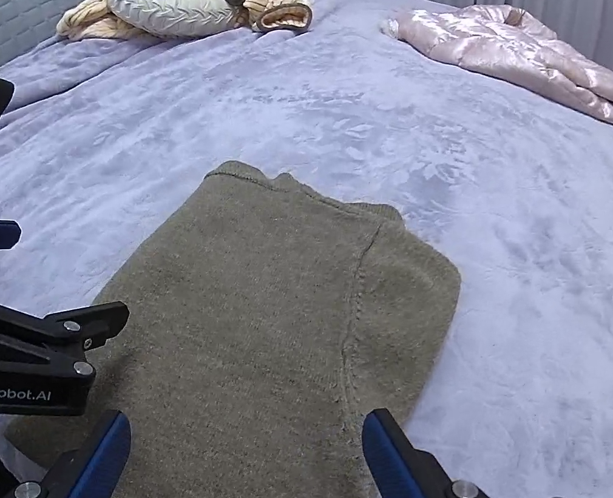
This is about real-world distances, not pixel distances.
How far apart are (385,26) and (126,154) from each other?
74.3 cm

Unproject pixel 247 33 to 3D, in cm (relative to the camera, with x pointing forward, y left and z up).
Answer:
(81.4, 12.1, 54.9)

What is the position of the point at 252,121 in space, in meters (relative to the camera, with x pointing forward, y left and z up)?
(0.465, 0.065, 0.168)

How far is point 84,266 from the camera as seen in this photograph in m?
0.283

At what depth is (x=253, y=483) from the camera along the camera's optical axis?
142 mm

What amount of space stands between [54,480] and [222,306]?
6.06 inches

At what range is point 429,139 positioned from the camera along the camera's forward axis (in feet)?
1.404

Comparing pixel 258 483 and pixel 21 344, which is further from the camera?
pixel 258 483

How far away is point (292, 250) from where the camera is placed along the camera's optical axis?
251mm

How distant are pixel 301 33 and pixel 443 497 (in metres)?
0.910

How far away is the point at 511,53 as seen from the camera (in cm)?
58.7

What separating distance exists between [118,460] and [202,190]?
0.237 meters

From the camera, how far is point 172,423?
0.161 meters

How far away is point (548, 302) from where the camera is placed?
0.265 metres

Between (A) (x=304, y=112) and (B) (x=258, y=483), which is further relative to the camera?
(A) (x=304, y=112)

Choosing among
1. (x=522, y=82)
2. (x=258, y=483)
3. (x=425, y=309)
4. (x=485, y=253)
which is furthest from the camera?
(x=522, y=82)

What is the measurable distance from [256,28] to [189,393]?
0.898 metres

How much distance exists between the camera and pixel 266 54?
2.067 ft

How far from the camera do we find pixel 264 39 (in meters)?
0.716

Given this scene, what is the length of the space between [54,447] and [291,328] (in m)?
0.149

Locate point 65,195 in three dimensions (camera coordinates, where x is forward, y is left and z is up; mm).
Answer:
(366, 274, 75)

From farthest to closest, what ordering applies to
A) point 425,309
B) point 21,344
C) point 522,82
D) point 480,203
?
point 522,82, point 480,203, point 425,309, point 21,344

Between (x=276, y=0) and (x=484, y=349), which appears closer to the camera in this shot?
(x=484, y=349)
